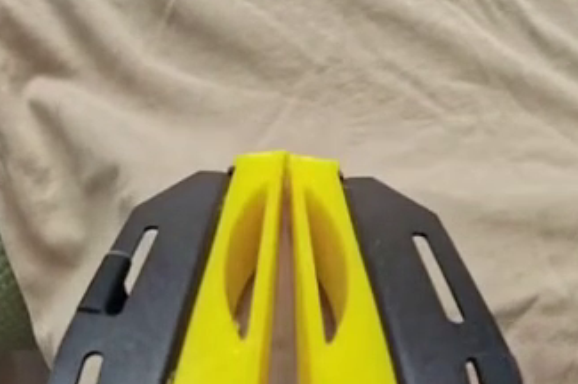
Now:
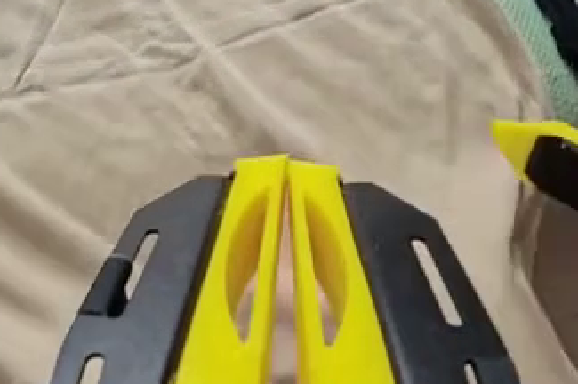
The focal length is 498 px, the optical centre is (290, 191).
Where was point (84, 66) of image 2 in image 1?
out of view
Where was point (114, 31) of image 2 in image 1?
out of view
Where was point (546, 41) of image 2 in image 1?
out of view
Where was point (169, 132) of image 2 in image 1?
out of view
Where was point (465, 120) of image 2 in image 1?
out of view
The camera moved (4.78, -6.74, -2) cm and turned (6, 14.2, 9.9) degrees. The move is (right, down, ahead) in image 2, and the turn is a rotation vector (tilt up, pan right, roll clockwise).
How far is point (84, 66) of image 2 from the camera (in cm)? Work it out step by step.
Match in image 1: out of view, so can't triangulate
Depth ≈ 29.9 cm
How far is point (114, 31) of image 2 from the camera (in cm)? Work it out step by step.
Match in image 1: out of view, so can't triangulate
Depth ≈ 31.3 cm
